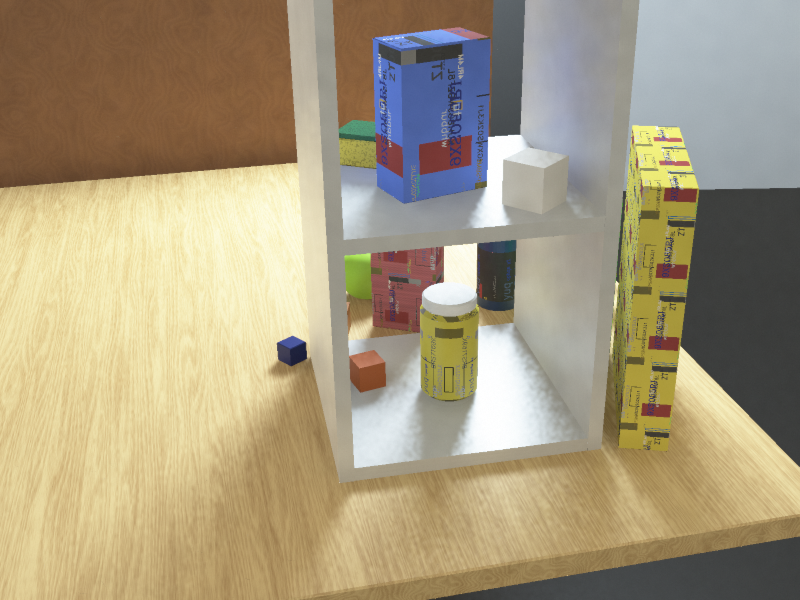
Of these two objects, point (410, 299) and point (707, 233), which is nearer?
point (410, 299)

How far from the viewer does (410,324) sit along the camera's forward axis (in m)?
1.38

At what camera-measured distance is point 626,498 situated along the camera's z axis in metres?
1.04

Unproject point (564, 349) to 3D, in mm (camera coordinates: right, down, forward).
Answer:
(192, 58, 1164)

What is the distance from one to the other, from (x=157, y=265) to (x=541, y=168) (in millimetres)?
817

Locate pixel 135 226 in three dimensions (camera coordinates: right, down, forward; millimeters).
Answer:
(-466, -130, 1756)

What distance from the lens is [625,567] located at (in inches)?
88.49

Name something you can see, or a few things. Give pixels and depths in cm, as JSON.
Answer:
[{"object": "cube", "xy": [367, 371], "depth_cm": 120.2}]

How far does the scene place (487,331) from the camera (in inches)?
52.98

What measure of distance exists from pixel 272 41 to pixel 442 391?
1.02m

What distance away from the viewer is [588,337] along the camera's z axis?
1080 mm

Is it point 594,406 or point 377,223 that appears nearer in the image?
point 377,223

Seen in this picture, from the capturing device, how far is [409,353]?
1295 mm

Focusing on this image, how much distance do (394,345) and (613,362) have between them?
284 millimetres

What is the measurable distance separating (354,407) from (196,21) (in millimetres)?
1027

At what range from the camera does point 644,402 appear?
109.4 centimetres

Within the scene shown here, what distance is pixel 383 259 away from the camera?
4.423 feet

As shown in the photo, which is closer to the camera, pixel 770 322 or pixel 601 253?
pixel 601 253
